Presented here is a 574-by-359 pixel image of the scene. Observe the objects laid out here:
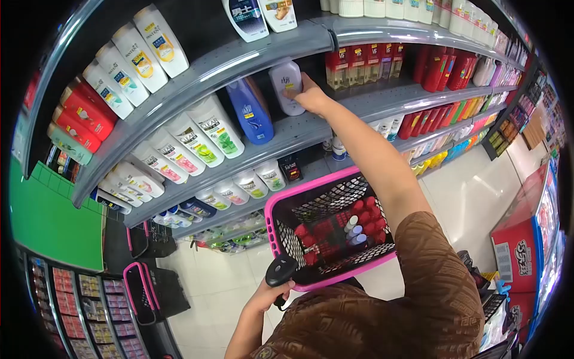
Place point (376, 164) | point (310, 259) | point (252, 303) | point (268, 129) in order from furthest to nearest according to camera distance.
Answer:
point (310, 259), point (268, 129), point (252, 303), point (376, 164)

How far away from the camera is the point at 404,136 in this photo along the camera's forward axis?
2.580 ft

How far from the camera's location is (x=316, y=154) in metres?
0.827

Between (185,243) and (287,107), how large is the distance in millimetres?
1765

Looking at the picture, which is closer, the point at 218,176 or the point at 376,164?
the point at 376,164

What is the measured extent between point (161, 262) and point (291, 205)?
1898mm

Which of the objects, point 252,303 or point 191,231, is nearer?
point 252,303

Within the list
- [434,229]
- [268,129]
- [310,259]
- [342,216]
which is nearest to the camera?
[434,229]

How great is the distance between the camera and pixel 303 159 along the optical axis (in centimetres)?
83.6

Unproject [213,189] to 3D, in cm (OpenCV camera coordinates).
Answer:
(-29.4, -0.2, 65.8)

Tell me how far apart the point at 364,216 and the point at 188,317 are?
187.6 cm

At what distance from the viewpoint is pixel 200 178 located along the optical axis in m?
0.520

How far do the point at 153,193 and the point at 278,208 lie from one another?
0.499 meters

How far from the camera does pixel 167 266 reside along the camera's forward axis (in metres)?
1.595

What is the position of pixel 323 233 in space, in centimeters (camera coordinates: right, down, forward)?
(19.0, 25.5, 104.0)

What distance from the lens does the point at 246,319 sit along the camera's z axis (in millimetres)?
366

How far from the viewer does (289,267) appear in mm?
424

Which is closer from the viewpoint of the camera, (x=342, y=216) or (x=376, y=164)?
(x=376, y=164)

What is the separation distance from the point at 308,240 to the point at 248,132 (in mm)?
576

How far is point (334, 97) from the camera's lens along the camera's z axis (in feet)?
1.802

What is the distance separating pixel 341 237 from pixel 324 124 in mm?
695

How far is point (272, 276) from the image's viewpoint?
0.411 m

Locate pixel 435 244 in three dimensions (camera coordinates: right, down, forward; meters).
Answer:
(0.204, 0.077, 0.189)
